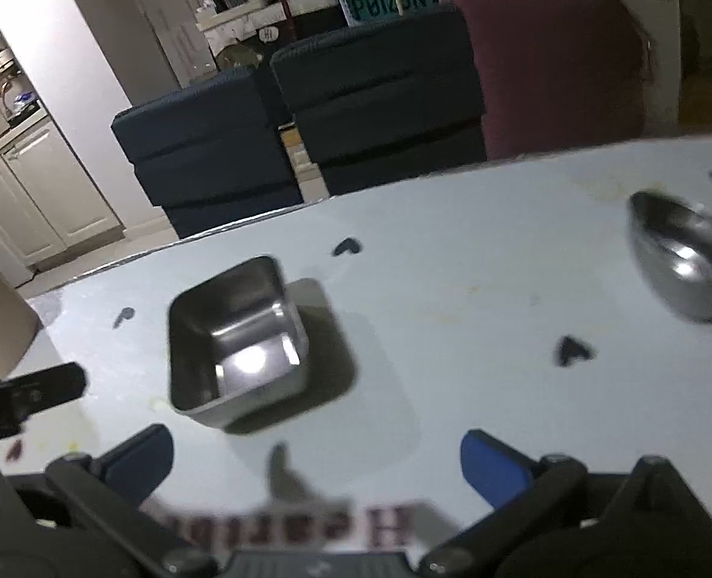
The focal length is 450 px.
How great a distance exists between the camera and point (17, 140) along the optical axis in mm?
1721

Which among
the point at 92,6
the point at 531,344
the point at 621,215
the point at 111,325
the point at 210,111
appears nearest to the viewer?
the point at 531,344

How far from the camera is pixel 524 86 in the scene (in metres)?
1.44

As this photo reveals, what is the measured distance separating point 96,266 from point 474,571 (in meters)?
2.46

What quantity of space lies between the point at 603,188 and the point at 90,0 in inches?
82.84

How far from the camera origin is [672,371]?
23.7cm

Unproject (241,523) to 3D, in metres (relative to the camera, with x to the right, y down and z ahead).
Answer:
(-0.071, 0.147, 0.246)

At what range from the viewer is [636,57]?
1.48 m

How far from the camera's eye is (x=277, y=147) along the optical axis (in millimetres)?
783

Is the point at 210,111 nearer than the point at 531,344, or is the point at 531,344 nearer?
the point at 531,344

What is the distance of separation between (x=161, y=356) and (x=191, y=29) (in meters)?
2.14

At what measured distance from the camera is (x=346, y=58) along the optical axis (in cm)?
72.7

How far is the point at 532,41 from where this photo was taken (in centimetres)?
134.0

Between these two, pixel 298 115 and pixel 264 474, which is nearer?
pixel 264 474

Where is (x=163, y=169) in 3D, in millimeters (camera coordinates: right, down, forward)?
(-403, -262, 862)

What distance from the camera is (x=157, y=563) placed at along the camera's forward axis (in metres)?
0.05

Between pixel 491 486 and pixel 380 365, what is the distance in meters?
0.21

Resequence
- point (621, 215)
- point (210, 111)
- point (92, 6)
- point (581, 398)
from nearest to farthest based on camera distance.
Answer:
point (581, 398), point (621, 215), point (210, 111), point (92, 6)

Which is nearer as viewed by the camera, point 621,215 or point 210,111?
point 621,215

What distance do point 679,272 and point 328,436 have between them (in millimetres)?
260

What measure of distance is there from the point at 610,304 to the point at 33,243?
2.84 m

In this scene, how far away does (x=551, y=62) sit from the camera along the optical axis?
4.562 feet

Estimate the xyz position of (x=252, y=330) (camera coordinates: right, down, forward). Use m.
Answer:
(-0.087, 0.034, 0.367)
